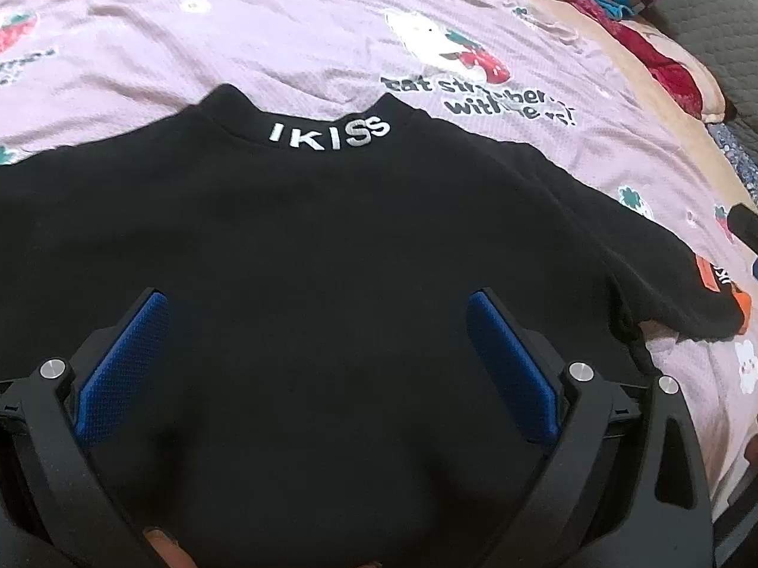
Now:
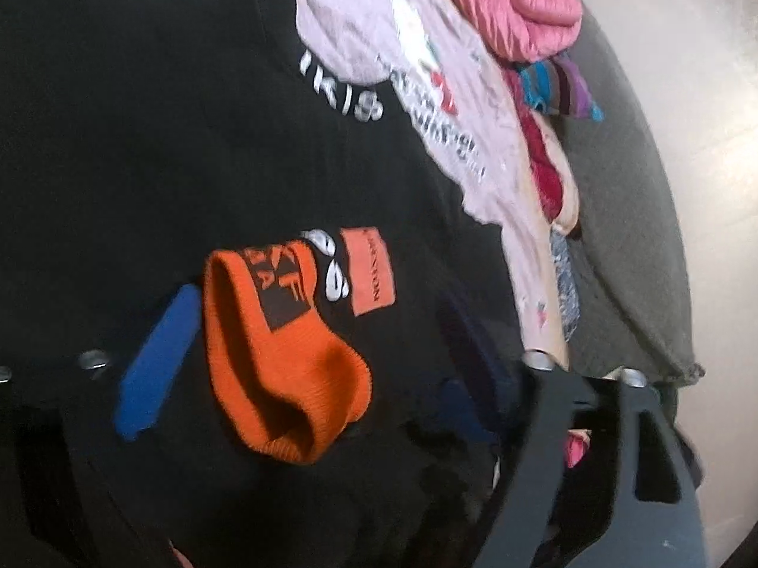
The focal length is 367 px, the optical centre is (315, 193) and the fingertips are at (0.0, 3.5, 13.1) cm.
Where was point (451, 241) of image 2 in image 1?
[535, 200]
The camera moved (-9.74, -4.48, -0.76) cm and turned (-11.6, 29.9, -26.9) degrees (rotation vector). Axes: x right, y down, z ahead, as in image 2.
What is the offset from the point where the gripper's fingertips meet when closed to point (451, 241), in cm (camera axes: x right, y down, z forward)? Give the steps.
In image 1: (535, 200)
Lens distortion: significant, but it mostly cancels in the depth
With the camera's turn undone = (535, 200) rotated by (11.6, -29.9, 26.9) degrees = (321, 175)
Parallax in x = 321 − 451 = -130 px
Pixels from centre = 321 − 315 = 6 px
Depth = (focal length × move right − pixels from centre × move ahead) ÷ parallax = (367 × (-9.74) − 6 × (-0.76)) ÷ (-130) = (-3574.58 − (-4.56)) ÷ (-130) = -3570.02 ÷ (-130) = 27.5 cm
Right of the camera ≈ 10.7 cm
Down from the camera ≈ 3.8 cm
Offset = (right, down, depth) − fingertips = (10.7, 3.8, 27.5) − (0.0, 3.5, 13.1) = (10.7, 0.3, 14.4) cm
Between the fingers? no
